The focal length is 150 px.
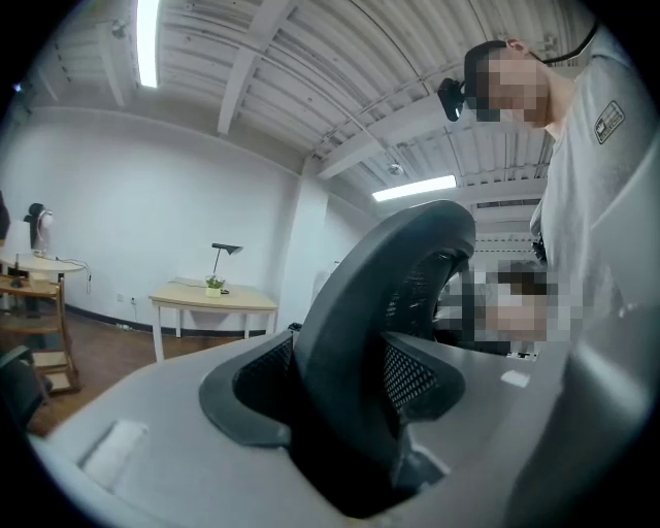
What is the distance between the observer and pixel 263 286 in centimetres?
210.7

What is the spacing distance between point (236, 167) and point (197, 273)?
1492 millimetres

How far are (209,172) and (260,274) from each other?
154.4cm

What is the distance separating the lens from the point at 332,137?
1883 mm

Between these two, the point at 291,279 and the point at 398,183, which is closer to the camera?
the point at 291,279

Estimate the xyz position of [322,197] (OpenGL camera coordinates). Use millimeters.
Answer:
(-159, 1035, -2454)

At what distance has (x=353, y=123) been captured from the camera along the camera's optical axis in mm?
1592

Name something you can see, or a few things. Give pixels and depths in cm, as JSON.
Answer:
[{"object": "desk", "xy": [211, 300], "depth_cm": 98.0}]

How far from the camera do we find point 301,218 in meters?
2.226

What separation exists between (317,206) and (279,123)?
4.422 feet

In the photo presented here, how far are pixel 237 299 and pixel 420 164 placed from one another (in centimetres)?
303.4

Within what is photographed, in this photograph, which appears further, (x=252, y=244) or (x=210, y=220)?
(x=252, y=244)

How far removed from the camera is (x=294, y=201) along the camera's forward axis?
2.315 metres

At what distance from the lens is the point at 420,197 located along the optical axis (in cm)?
293.6

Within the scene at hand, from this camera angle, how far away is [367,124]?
157.5cm

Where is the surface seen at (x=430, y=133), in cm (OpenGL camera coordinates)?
(124.9, 160.8, -144.3)

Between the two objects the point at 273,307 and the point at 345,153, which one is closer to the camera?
the point at 273,307

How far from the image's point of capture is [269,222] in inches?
84.55
